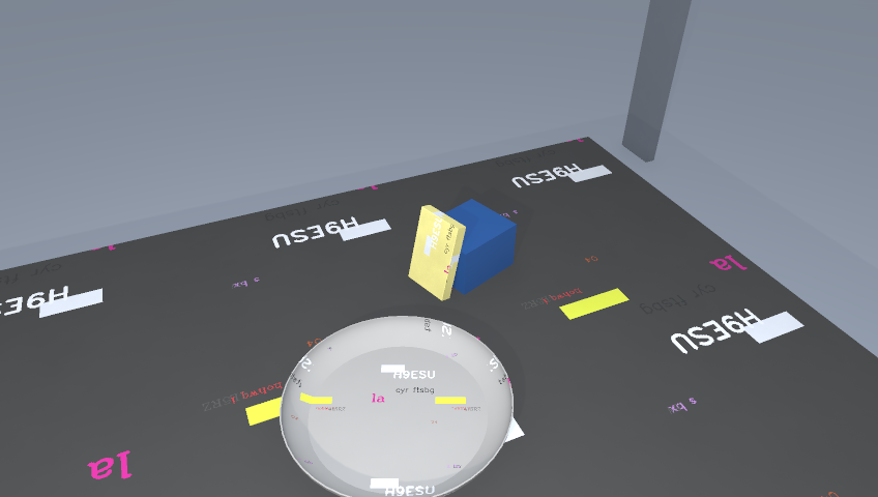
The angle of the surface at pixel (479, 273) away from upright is 0°.
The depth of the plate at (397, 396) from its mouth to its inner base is 2.0 cm.
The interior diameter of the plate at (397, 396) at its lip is 18.1 cm.
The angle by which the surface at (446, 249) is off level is 76°.
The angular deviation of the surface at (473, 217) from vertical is 90°.
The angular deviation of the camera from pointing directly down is 52°.
